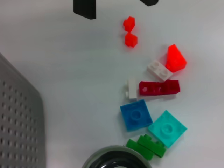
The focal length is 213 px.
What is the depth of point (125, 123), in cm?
25.7
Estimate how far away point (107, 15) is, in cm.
33.7
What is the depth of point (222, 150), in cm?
24.2
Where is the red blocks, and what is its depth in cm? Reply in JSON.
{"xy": [175, 58], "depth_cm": 28.0}
